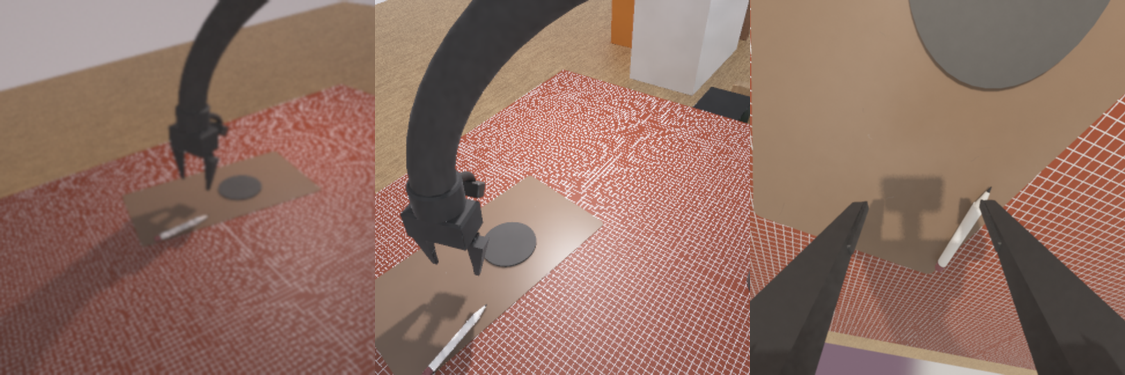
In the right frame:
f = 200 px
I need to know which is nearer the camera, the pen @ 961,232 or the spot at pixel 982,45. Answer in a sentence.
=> Between the pen @ 961,232 and the spot at pixel 982,45, the one more in the foreground is the spot at pixel 982,45.
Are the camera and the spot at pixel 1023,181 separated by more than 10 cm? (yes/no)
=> Yes
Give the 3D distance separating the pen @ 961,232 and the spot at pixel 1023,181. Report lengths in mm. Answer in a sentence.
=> The segment joining the pen @ 961,232 and the spot at pixel 1023,181 has a length of 72 mm.
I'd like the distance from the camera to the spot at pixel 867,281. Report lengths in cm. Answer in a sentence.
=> In camera coordinates, the spot at pixel 867,281 has a depth of 27.1 cm.
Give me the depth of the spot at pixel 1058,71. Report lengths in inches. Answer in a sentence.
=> Relative to the camera, the spot at pixel 1058,71 sits at a depth of 4.7 in.
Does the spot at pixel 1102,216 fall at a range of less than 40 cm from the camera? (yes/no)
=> Yes
